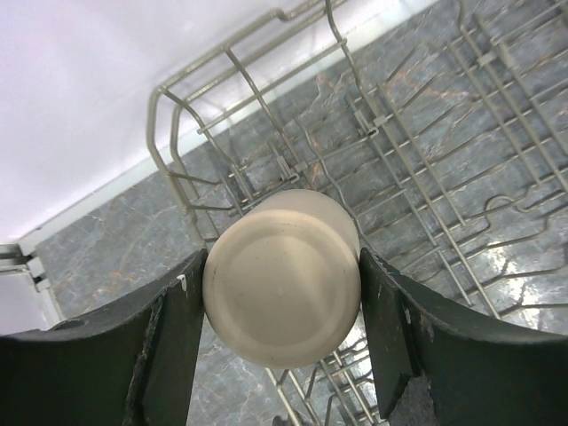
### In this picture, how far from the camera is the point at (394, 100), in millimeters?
It's about 324mm away.

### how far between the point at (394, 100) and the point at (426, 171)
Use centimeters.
Around 7.3cm, point to point.

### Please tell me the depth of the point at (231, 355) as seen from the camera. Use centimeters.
Close to 35.1cm.

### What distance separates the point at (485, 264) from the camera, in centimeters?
It's roughly 30.6cm from the lens.

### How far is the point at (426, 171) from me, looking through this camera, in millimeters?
That's 317mm.

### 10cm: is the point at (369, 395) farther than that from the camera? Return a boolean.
True

